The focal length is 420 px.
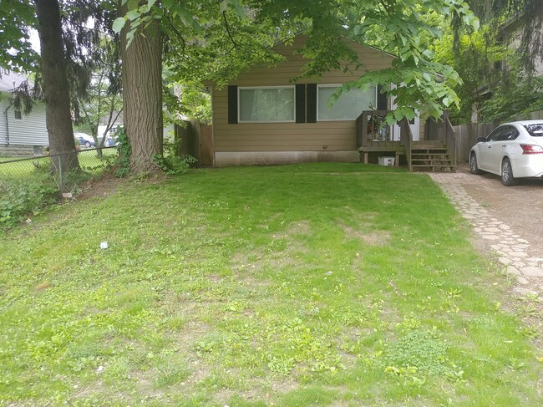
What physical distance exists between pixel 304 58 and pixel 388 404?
12.7 meters

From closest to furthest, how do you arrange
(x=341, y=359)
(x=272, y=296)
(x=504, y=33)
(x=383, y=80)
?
(x=341, y=359) < (x=272, y=296) < (x=383, y=80) < (x=504, y=33)

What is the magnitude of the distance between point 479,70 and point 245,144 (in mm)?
8256

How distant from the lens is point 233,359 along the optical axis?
3184 mm

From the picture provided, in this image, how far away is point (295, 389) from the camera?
2832 millimetres

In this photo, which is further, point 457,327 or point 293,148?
point 293,148

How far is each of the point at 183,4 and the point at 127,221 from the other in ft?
11.3

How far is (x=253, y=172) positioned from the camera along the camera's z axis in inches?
447

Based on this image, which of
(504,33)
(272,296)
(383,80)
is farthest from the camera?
(504,33)

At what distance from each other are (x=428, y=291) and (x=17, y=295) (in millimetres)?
4423

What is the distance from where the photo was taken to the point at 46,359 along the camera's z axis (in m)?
3.24

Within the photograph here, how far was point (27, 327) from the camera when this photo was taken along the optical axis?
149 inches

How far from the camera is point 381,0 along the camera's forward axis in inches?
244

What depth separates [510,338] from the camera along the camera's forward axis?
134 inches

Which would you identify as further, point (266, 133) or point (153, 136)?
point (266, 133)

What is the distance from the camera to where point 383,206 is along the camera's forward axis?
7375mm

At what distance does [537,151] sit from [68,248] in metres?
9.00

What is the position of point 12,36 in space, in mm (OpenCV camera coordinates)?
(-6248, -4024, 10094)

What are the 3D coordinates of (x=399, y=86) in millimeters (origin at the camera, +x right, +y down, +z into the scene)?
(1652, -1507, 5398)

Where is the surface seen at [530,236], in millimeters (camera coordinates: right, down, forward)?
(3702, 477, 5980)

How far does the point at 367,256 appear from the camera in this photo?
5238mm

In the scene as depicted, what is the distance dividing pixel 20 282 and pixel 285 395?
3788 millimetres

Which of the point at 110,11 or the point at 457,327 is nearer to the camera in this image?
the point at 457,327
